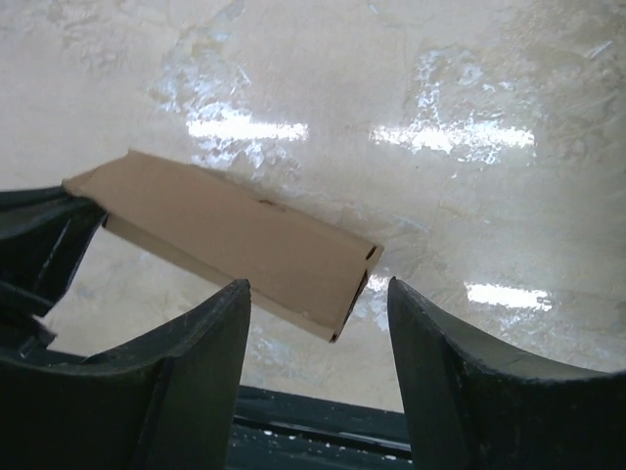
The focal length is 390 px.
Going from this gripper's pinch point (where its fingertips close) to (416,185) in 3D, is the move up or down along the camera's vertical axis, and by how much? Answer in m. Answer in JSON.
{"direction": "up", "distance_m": 0.061}

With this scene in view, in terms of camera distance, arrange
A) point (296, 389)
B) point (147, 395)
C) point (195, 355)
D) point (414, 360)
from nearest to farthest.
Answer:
1. point (147, 395)
2. point (195, 355)
3. point (414, 360)
4. point (296, 389)

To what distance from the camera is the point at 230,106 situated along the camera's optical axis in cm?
32.6

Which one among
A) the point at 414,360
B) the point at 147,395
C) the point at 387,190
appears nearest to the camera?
the point at 147,395

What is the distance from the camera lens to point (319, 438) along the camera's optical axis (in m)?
0.349

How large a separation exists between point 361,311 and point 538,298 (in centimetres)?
13.7

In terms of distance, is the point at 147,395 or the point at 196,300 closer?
the point at 147,395

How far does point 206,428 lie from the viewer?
0.093 metres

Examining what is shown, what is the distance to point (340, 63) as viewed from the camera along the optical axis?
30.0 centimetres

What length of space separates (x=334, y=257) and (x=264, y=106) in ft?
0.524

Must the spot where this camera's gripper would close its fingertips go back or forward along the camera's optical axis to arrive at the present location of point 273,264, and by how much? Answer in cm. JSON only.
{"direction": "forward", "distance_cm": 7.2}

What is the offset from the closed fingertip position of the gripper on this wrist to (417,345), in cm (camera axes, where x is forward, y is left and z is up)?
(-4.7, -2.7, -1.0)

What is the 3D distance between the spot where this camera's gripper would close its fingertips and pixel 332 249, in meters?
0.086

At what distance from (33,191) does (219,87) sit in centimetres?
16.9

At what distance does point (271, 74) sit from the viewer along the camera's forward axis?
314mm

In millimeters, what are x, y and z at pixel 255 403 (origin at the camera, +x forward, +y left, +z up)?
(361, 61, -153)

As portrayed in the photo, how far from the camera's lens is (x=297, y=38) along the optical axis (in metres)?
0.305

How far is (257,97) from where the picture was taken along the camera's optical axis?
320mm

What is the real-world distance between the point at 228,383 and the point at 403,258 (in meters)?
0.220

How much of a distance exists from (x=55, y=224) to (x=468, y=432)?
0.760ft

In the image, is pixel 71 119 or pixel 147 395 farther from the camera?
pixel 71 119

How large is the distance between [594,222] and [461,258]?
0.095m

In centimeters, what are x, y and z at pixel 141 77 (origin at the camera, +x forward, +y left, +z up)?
(34.2, 16.1, 14.6)

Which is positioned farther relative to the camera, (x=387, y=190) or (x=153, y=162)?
(x=387, y=190)

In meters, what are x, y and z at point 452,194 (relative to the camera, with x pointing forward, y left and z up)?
(0.294, -0.101, 0.036)

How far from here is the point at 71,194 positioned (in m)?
0.227

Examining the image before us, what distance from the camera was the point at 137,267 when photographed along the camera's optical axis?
1.215ft
